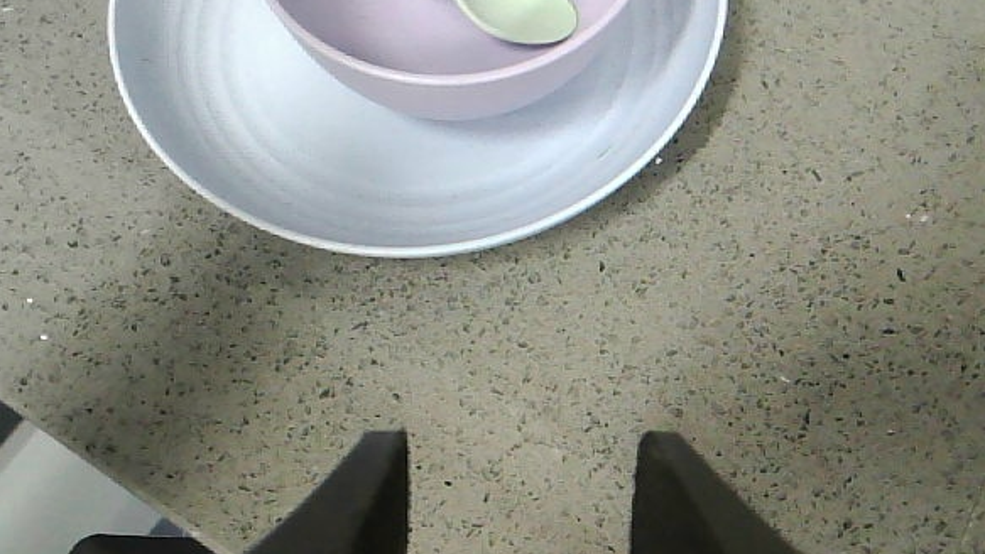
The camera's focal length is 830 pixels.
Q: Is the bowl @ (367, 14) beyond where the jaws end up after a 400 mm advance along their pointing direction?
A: nope
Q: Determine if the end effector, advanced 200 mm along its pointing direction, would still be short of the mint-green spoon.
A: yep
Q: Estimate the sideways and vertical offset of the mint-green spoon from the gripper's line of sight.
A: Shift 4 mm left and 58 mm up.
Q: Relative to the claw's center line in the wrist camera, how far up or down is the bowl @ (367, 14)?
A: Looks like 54 mm up.
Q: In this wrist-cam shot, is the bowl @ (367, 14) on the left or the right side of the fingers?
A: Left, judging by the image.
